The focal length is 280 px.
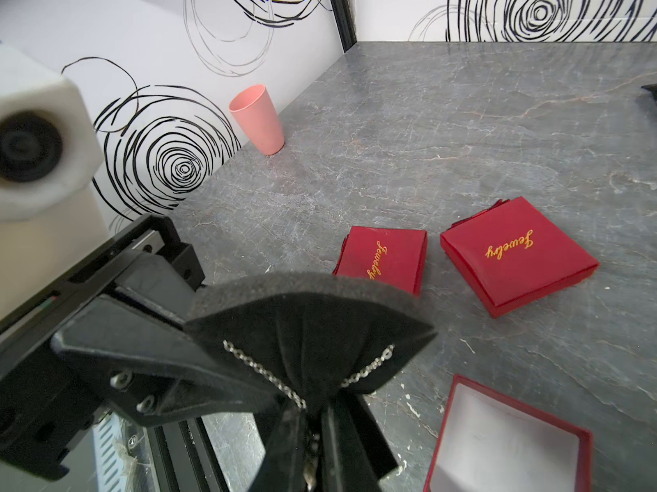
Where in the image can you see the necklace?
[279,384]

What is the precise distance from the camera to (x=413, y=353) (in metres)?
0.09

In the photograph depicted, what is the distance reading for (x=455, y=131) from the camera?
0.41 metres

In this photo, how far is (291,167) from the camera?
1.686 ft

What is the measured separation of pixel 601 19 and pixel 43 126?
66.4 cm

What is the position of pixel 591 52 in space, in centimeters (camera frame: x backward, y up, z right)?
(-40.7, 25.4, 36.7)

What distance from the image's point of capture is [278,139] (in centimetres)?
54.2

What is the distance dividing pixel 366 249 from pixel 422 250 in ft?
0.19

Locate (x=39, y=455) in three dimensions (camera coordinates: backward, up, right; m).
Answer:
(-0.096, -0.073, -0.108)

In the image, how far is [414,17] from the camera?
0.61 m

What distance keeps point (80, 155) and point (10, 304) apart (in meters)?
0.06

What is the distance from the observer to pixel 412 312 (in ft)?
0.27

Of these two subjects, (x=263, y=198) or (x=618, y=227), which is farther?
(x=263, y=198)

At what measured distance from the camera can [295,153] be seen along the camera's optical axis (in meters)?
0.53

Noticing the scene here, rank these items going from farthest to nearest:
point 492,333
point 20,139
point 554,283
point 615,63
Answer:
point 615,63, point 492,333, point 554,283, point 20,139

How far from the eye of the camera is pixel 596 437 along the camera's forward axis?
8.08 inches

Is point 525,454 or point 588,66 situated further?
point 588,66

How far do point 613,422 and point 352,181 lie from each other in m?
0.35
